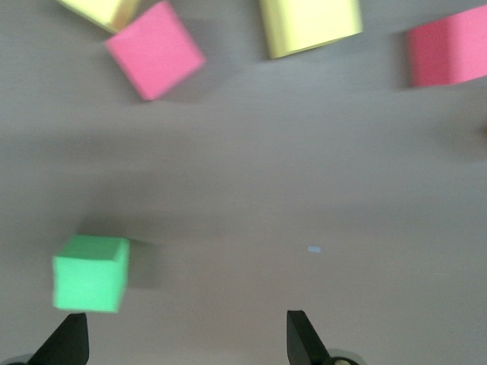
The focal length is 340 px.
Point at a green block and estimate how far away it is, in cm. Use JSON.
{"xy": [90, 267], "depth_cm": 33.1}
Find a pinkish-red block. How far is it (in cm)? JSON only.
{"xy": [156, 52], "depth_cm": 28.7}
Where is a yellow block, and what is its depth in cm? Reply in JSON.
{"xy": [305, 16], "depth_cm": 28.2}
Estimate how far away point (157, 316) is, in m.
0.418
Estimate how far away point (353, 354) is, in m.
0.448
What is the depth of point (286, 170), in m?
0.377
